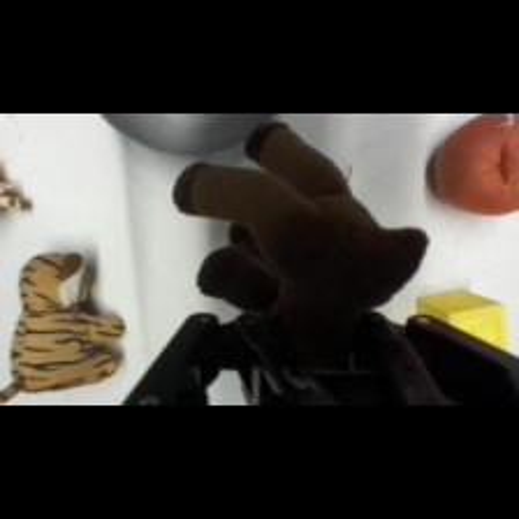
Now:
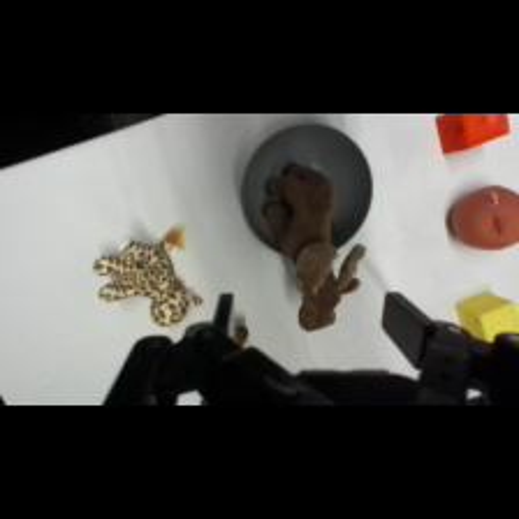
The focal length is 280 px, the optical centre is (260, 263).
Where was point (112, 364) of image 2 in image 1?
out of view
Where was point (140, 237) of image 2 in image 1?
out of view
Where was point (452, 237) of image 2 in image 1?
[431, 195]
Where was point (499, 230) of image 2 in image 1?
[504, 174]
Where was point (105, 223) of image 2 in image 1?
out of view
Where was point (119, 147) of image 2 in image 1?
out of view
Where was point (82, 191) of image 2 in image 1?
out of view
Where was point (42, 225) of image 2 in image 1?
out of view
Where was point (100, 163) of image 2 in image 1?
out of view
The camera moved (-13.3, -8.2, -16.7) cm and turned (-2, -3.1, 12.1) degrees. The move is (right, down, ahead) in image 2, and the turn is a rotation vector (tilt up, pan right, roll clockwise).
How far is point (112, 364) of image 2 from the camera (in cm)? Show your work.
In image 1: out of view, so can't triangulate
Depth by eye ≈ 47.9 cm
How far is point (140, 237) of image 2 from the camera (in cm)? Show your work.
In image 1: out of view, so can't triangulate
Depth by eye ≈ 44.0 cm
